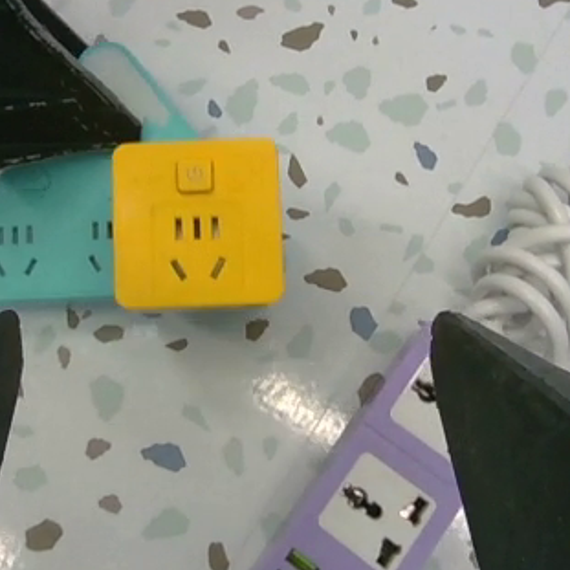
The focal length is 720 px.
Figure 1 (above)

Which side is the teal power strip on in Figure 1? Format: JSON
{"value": "left"}
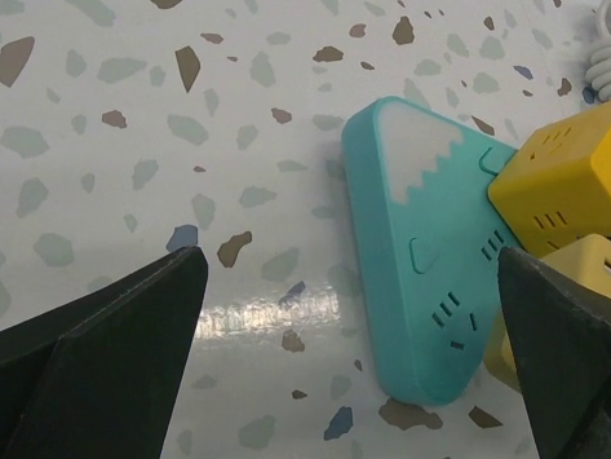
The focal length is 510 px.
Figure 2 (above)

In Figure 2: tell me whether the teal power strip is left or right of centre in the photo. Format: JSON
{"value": "right"}
